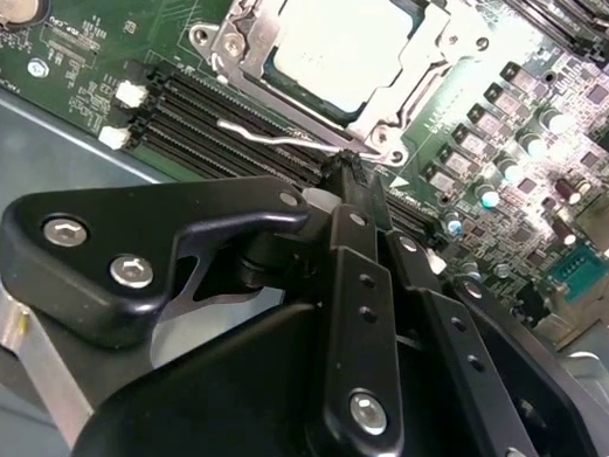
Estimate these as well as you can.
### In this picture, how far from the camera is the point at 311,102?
It's roughly 19.0 centimetres from the lens.

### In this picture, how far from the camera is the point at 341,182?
It's roughly 14.7 centimetres from the lens.

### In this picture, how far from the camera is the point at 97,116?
It's roughly 20.3 centimetres from the lens.

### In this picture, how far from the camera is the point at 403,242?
It's roughly 12.8 centimetres from the lens.

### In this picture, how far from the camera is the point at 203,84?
It's roughly 19.2 centimetres from the lens.

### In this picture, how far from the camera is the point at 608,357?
It's roughly 19.8 centimetres from the lens.

